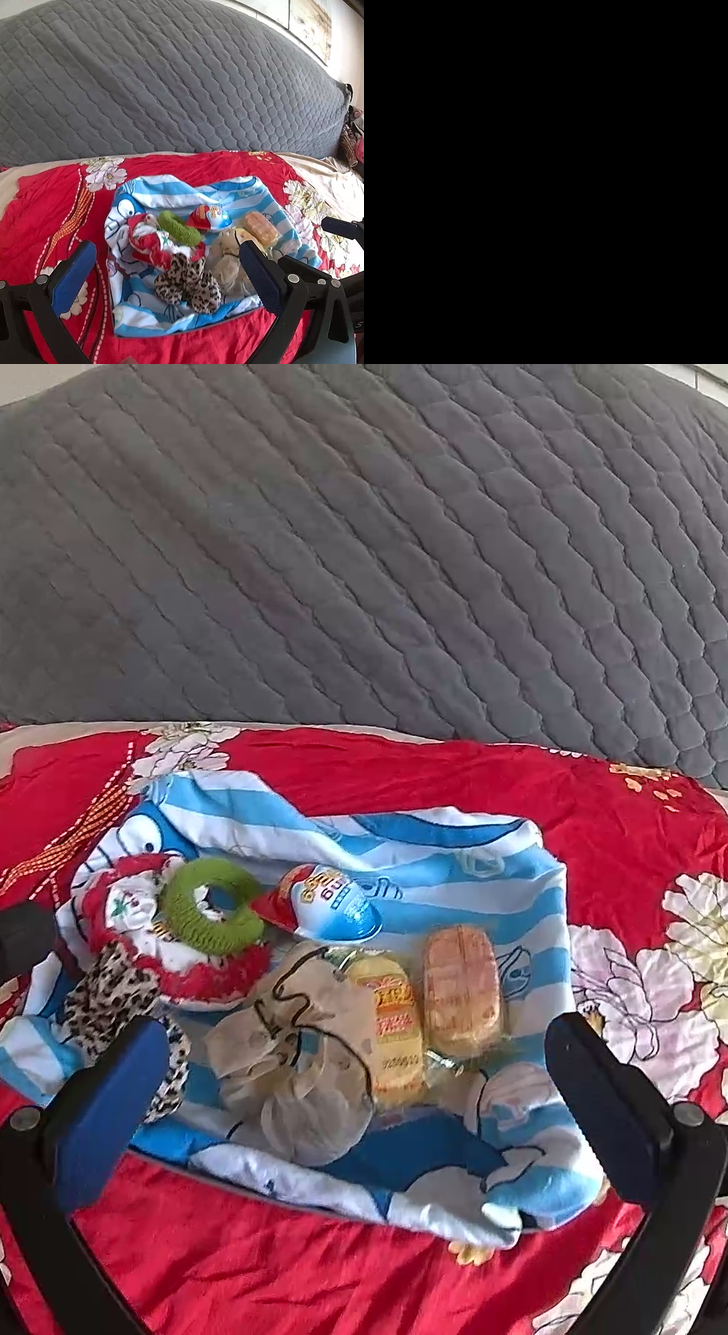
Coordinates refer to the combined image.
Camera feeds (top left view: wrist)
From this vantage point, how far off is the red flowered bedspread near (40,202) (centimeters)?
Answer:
Approximately 25.8 centimeters.
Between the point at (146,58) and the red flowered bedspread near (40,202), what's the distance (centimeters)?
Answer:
Approximately 43.5 centimeters.
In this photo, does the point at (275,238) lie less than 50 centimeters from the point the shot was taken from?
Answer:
Yes.
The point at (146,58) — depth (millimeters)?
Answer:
Approximately 373 millimeters.
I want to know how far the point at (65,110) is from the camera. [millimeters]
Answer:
Approximately 363 millimeters.
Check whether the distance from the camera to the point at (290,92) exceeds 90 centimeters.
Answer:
No.
